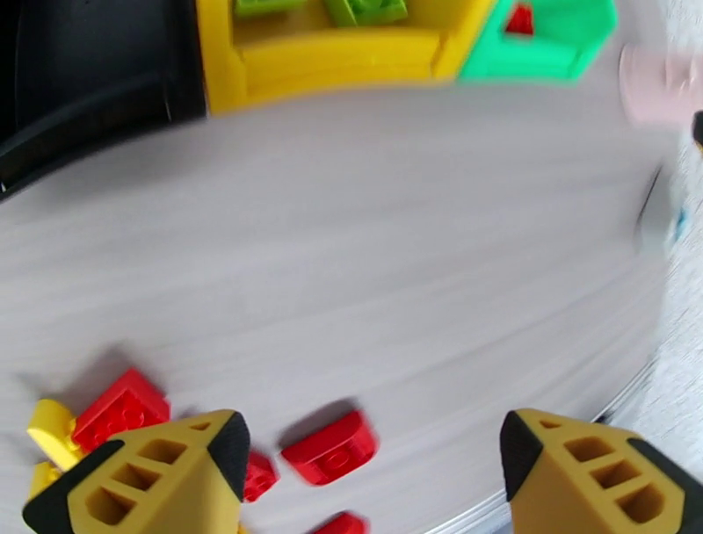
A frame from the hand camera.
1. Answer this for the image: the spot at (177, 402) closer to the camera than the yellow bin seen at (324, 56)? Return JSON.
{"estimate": false}
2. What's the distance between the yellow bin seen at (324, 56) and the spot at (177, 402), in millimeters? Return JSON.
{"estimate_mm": 192}
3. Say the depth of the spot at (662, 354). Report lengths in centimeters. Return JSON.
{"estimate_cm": 55.1}
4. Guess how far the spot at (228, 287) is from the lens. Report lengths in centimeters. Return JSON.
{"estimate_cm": 17.8}
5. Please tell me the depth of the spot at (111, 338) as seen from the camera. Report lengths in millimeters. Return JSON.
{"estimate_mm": 155}
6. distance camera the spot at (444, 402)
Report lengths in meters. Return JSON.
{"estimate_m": 0.268}
